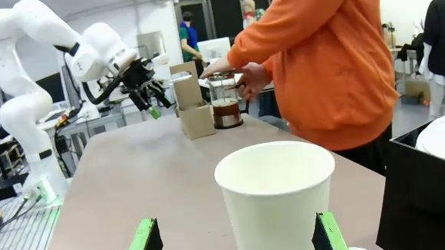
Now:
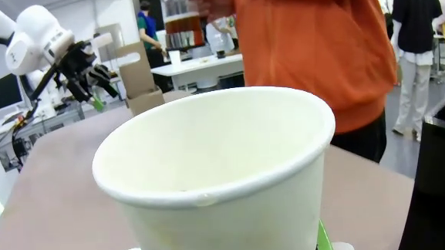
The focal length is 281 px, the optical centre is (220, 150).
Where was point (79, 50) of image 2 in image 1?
[141, 66]
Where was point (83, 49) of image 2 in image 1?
[145, 66]
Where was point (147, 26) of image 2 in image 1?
[189, 37]
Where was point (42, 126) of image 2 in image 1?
[85, 126]
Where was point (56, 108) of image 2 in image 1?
[100, 110]
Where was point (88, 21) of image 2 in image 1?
[130, 27]
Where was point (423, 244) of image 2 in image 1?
[391, 229]
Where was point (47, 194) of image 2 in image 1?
[108, 184]
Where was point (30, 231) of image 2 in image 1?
[96, 212]
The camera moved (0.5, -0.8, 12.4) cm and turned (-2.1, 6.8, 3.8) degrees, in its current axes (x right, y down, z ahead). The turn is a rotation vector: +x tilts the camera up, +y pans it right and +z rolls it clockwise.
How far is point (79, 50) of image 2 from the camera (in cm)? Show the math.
Match in image 1: (141, 66)
Lens distortion: too large to triangulate
Estimated depth ≈ 57.1 cm
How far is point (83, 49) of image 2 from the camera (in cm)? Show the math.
Match in image 1: (145, 66)
Lens distortion: too large to triangulate
Estimated depth ≈ 57.2 cm
